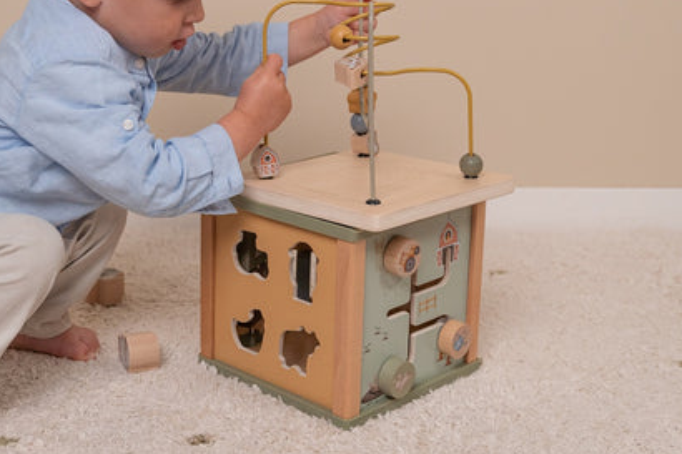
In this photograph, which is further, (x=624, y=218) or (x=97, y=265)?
(x=624, y=218)

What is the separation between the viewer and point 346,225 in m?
0.90

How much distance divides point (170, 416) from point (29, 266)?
0.64 ft

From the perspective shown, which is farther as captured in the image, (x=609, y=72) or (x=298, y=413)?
(x=609, y=72)

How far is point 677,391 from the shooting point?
105cm

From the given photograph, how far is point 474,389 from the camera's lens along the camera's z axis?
1.04m

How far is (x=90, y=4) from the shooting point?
35.8 inches

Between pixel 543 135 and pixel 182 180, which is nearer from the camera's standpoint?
pixel 182 180

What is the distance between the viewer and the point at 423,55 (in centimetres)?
150

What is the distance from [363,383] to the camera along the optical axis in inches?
38.0

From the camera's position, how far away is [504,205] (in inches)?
63.1

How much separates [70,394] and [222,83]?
14.9 inches

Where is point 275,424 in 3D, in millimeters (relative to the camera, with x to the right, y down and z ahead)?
(-61, 180, 946)

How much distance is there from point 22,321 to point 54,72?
0.22 meters

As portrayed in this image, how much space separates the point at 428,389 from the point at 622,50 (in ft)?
2.42

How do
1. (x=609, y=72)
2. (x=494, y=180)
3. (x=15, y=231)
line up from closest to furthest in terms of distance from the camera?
(x=15, y=231) → (x=494, y=180) → (x=609, y=72)

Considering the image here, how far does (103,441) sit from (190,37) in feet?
1.37

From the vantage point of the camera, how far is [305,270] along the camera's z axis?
1009 mm

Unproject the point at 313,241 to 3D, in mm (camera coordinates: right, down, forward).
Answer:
(-25, 13, 938)

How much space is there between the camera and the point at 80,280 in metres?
1.05

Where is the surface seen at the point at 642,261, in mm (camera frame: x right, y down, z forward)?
(411, 46, 1446)

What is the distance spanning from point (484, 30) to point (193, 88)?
21.1 inches

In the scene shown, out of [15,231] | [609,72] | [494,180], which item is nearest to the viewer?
[15,231]
